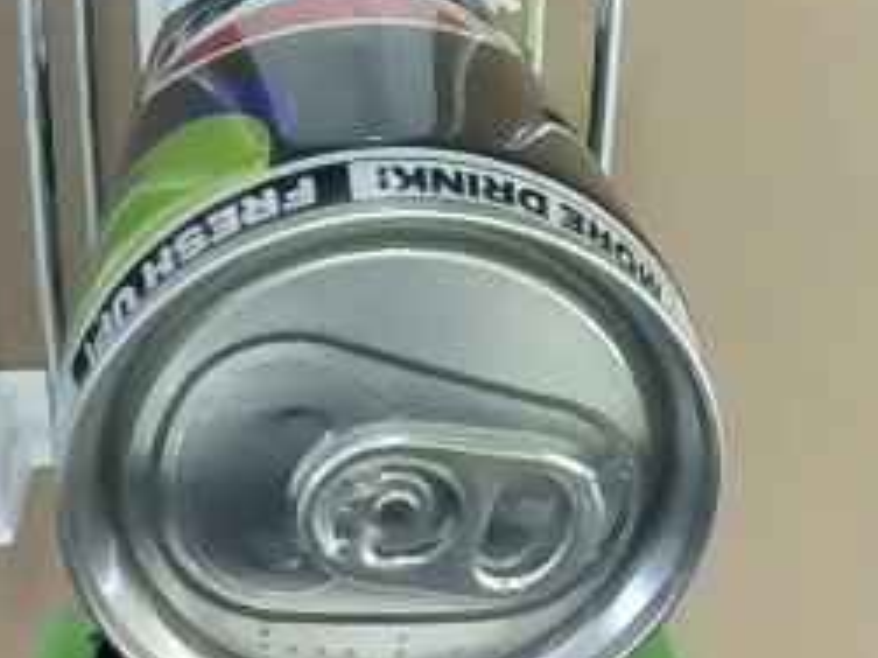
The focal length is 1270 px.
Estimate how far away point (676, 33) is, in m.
0.236
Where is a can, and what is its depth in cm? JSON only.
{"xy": [386, 477], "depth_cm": 10.1}
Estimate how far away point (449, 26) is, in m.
0.133
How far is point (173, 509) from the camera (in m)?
0.102
